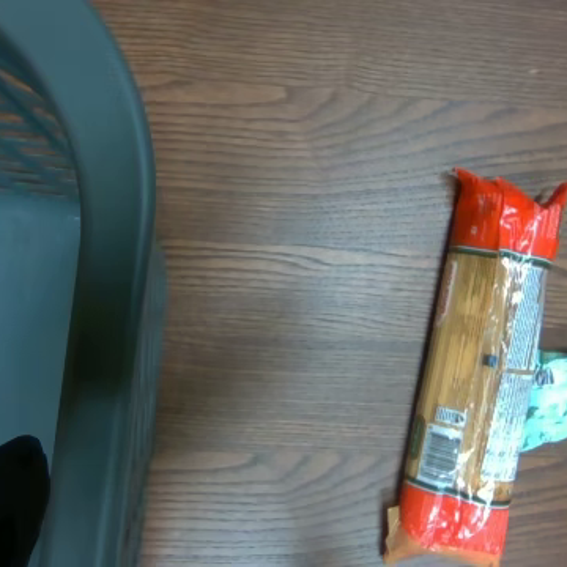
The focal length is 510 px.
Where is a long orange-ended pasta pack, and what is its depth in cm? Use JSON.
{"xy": [449, 517], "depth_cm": 37.6}
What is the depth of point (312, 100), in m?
0.397
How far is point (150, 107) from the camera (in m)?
0.388
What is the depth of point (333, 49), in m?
0.398
